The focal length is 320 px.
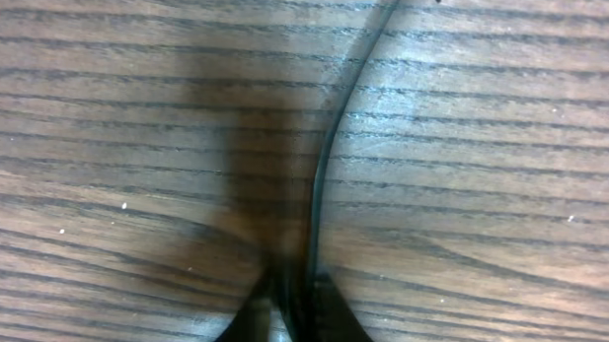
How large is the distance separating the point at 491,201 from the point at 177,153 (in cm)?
9.6

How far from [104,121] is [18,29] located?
0.032 meters

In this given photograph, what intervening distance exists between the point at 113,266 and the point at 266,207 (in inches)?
1.94

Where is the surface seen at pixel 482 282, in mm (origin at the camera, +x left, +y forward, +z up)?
(-57, 102, -36)

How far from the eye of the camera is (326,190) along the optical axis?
9.5cm

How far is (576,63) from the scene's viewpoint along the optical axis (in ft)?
0.314

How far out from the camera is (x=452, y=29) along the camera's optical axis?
9.2 centimetres

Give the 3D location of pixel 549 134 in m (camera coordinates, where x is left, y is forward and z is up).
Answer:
(-0.075, 0.097, 0.011)

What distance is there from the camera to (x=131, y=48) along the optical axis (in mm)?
88

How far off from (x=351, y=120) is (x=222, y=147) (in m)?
0.038

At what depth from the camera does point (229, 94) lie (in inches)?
3.56

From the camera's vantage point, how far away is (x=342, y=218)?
97 mm

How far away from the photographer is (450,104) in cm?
9.5

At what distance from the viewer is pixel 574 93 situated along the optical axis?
0.097 m

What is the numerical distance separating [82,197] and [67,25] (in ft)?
0.156

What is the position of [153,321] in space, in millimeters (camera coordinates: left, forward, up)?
(46, 97, -46)

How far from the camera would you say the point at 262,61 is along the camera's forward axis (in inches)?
3.55

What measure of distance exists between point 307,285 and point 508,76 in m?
0.087
